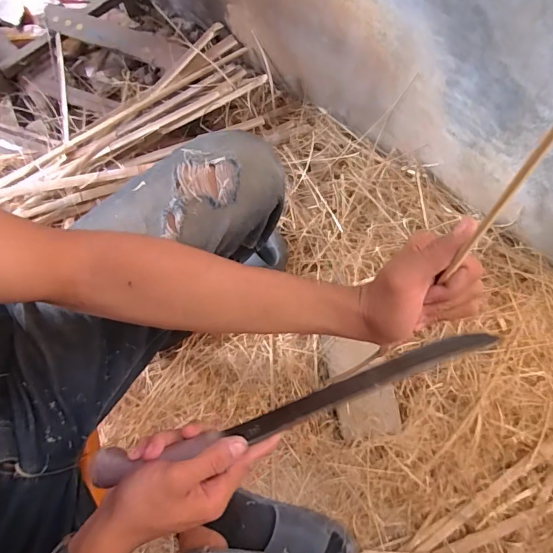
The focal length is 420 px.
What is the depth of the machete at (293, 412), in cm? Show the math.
Opposite edges: (89, 474), (494, 343)
True span ≈ 41.1 cm
Span in the image = √((494 - 89)² + (474 - 343)²) = 426 px
Distance = focal length × true span / span in the image = 420 × 41.1 / 426 = 40.5 cm
